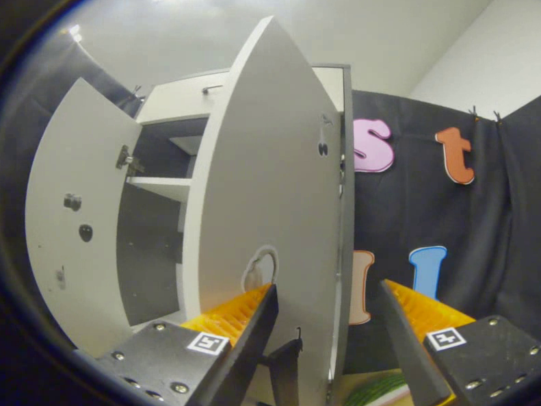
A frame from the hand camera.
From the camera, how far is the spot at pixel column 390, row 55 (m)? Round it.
The depth is 1.19 m.
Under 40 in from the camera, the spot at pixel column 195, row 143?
yep
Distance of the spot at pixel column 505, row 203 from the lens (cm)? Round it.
Roughly 51 cm from the viewpoint.
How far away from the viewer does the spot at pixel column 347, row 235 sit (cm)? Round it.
It's about 31 cm away.
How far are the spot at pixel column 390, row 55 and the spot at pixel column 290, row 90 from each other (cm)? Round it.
My estimate is 180 cm.
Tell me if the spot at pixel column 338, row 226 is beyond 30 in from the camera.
nope
